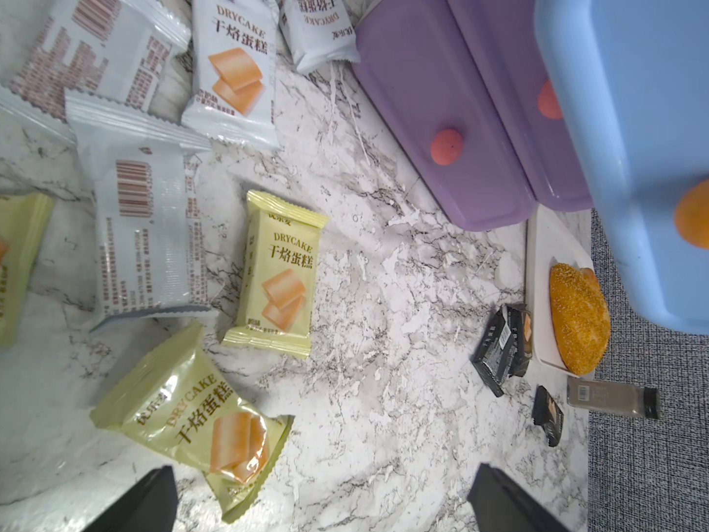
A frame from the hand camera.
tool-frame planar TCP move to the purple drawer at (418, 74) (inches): right by 2.7; up by 4.5
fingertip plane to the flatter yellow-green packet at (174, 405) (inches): 1.7
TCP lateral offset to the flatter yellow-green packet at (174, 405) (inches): left by 2.4
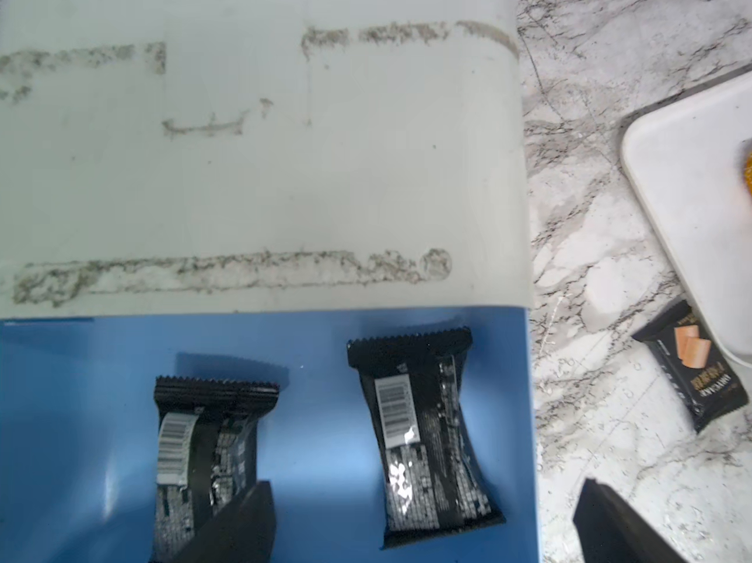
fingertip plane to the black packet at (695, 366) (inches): 7.1
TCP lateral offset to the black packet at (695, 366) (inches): right by 8.4
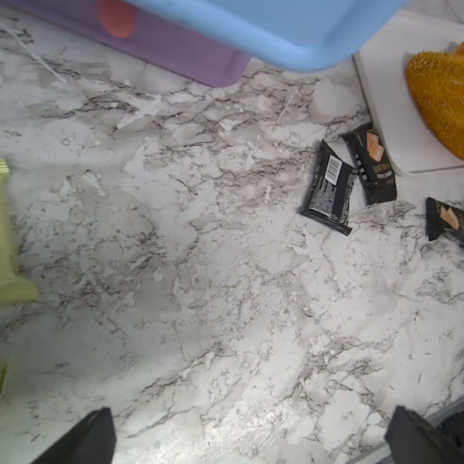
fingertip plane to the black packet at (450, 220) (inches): 10.4
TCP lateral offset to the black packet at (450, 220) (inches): right by 9.4
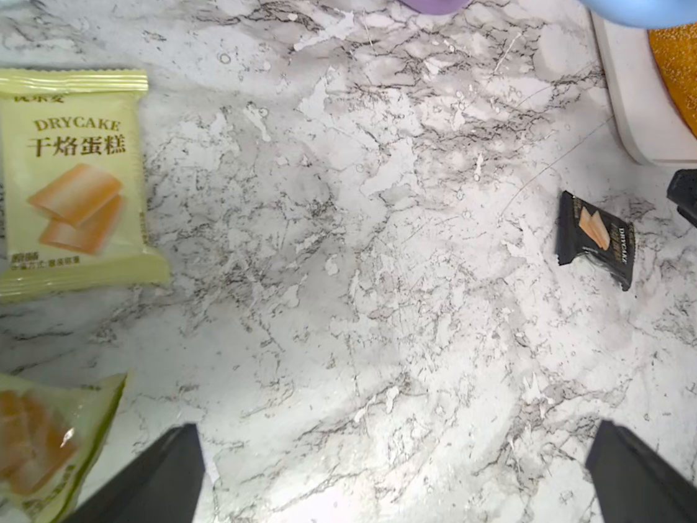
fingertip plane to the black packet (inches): 7.9
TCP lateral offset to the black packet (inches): right by 5.9
